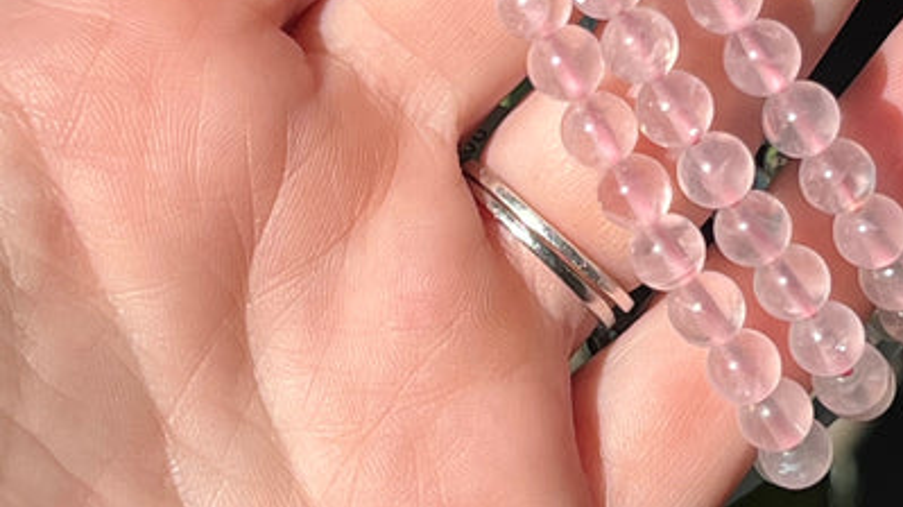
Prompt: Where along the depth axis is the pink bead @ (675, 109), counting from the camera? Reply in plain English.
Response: The pink bead @ (675, 109) lies at roughly 18.7 centimeters from the camera.

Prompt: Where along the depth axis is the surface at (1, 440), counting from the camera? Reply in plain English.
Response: The surface at (1, 440) lies at roughly 17.2 centimeters from the camera.

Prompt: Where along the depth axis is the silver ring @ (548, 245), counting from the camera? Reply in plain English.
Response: The silver ring @ (548, 245) lies at roughly 19.3 centimeters from the camera.

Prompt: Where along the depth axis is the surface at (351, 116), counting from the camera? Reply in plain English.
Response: The surface at (351, 116) lies at roughly 18.8 centimeters from the camera.

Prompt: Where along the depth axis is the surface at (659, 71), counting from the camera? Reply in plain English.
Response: The surface at (659, 71) lies at roughly 18.7 centimeters from the camera.

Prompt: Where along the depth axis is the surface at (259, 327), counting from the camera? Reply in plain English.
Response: The surface at (259, 327) lies at roughly 18.2 centimeters from the camera.

